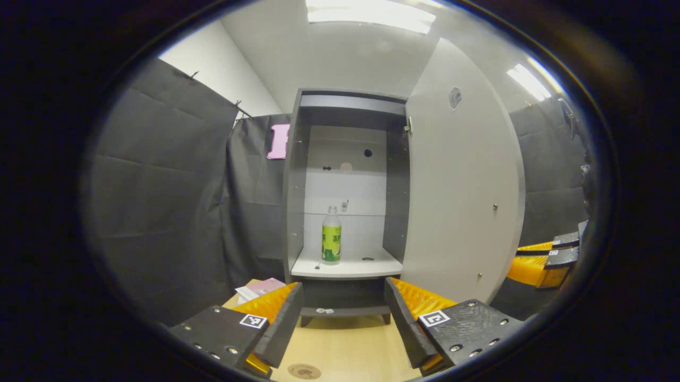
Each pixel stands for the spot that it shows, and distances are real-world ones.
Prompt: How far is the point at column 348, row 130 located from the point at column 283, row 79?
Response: 262.1 cm

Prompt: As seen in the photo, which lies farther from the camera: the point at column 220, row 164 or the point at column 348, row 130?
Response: The point at column 220, row 164 is the more distant one.

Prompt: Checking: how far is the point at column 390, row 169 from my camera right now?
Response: I'd estimate 71.8 cm.

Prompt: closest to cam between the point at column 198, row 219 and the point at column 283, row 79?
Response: Should be the point at column 198, row 219.

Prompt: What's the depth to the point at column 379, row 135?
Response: The point at column 379, row 135 sits about 76.6 cm away.

